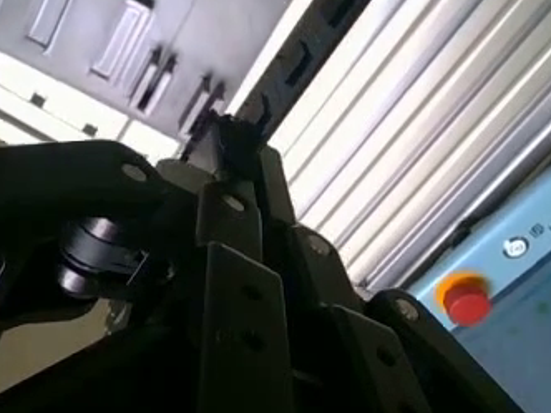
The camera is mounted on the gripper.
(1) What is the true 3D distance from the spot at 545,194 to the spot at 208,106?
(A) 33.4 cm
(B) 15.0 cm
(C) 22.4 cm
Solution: (C)
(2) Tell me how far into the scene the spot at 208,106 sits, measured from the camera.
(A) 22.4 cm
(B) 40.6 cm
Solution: (B)
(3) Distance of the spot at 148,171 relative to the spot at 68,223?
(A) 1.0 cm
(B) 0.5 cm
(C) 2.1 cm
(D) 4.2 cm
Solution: (C)
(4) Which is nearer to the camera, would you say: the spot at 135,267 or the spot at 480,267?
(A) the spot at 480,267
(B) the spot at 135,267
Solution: (B)
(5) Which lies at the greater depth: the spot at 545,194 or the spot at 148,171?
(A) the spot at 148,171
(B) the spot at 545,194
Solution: (B)
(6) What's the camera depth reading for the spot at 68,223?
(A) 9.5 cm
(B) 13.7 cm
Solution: (A)
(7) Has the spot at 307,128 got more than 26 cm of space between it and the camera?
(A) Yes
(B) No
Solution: (A)
